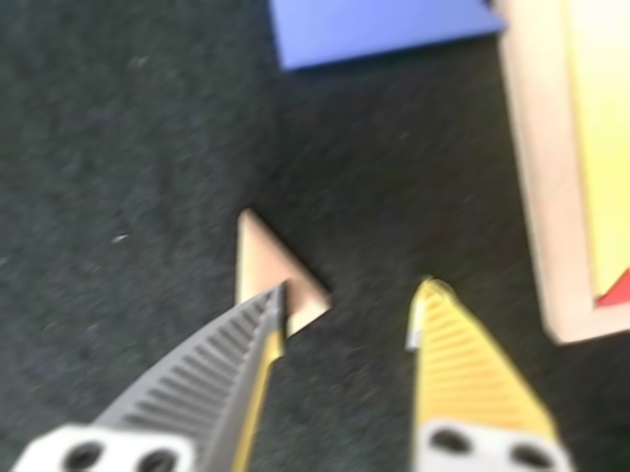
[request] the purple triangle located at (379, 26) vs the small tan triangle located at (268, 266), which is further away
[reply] The small tan triangle
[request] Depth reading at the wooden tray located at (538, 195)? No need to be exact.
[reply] About 0.11m
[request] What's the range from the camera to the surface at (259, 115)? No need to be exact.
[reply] About 0.11m
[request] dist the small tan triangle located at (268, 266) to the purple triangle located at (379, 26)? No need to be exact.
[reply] About 0.06m
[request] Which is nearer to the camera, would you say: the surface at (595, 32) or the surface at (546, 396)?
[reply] The surface at (595, 32)
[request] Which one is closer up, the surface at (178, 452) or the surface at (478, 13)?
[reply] The surface at (178, 452)
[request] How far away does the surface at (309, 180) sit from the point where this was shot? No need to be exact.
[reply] About 0.11m
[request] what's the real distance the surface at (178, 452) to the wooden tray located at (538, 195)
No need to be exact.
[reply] About 0.09m
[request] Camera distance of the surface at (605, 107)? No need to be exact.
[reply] About 0.10m
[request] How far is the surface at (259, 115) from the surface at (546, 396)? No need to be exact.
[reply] About 0.12m
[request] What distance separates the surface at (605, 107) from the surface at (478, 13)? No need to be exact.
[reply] About 0.04m
